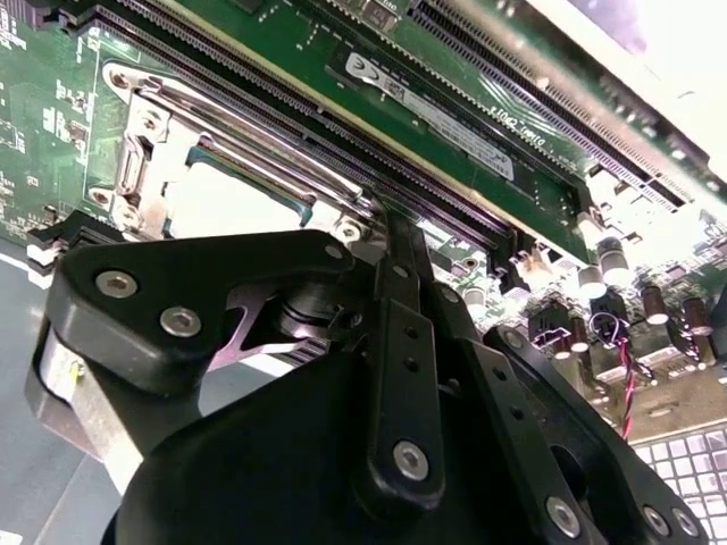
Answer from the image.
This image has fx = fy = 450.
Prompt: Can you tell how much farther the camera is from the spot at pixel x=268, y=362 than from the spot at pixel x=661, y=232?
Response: 10.1 centimeters

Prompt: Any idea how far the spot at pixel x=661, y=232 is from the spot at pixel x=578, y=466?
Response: 8.5 centimeters

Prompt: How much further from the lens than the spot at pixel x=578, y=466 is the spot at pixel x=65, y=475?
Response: 8.3 centimeters

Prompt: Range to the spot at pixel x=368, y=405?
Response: 7.2 centimeters

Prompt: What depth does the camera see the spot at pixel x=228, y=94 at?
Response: 12.5 centimeters

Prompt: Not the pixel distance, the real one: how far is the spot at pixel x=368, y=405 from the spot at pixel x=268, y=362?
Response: 17.7 centimeters

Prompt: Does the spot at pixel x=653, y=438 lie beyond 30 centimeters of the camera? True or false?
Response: false

